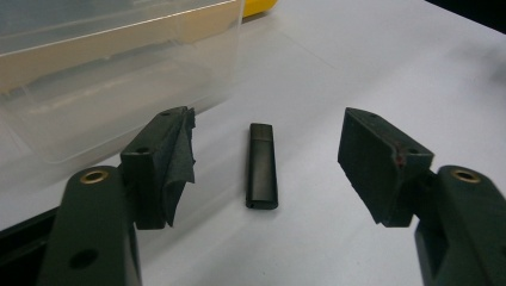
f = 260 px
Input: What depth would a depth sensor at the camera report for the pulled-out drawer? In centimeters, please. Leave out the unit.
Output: 20
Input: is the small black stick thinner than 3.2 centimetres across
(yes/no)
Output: yes
